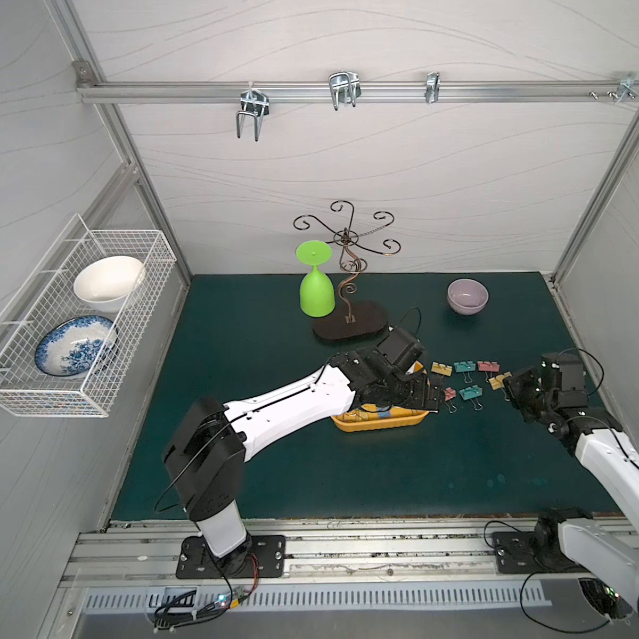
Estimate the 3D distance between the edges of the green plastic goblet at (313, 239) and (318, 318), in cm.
19.2
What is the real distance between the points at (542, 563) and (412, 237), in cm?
83.9
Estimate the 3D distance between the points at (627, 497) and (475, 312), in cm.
66.1
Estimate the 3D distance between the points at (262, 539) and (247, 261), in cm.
76.9
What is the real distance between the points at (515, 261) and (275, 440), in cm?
100.0
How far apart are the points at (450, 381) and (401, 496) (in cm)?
31.8
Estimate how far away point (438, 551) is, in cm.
76.6
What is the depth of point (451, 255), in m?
1.222
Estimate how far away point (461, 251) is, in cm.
120.5
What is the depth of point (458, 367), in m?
1.022
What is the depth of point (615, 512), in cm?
80.9
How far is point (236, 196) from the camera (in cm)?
104.0
